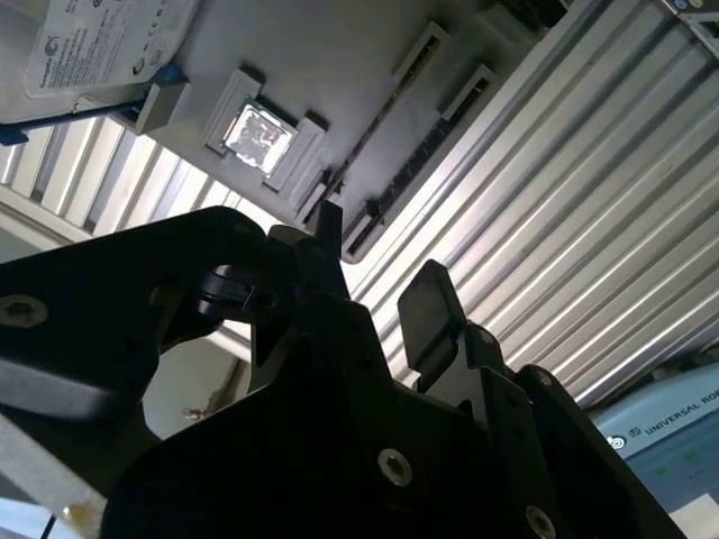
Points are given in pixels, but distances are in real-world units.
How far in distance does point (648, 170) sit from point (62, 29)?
0.333 m

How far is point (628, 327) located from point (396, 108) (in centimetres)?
25.6

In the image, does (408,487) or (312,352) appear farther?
(312,352)

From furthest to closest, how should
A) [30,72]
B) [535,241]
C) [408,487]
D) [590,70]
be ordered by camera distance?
[535,241]
[590,70]
[30,72]
[408,487]

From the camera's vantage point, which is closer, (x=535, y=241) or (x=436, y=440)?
(x=436, y=440)

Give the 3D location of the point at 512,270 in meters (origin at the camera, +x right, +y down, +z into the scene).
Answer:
(0.116, 0.001, 0.334)

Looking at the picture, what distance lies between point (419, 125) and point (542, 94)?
3.11 inches

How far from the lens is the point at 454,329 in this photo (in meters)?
0.126

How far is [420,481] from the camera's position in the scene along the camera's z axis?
0.207ft

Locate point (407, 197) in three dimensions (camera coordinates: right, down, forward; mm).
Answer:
(33, -49, 302)

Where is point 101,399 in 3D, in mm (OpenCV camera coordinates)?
(-37, 19, 63)

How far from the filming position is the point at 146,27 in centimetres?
21.3

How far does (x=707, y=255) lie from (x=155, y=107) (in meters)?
0.387

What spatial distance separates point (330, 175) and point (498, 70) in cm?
12.1

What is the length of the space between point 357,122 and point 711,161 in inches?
9.28

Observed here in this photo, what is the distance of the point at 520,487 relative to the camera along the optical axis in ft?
0.227

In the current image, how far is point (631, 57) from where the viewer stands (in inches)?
10.41

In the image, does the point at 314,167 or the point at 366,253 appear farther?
the point at 366,253

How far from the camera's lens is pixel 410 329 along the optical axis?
0.147 m

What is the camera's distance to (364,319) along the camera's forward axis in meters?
0.096

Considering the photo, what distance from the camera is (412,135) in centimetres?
28.2

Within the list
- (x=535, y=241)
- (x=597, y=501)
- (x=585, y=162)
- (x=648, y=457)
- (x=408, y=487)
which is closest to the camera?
(x=408, y=487)

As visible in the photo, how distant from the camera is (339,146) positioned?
286 mm
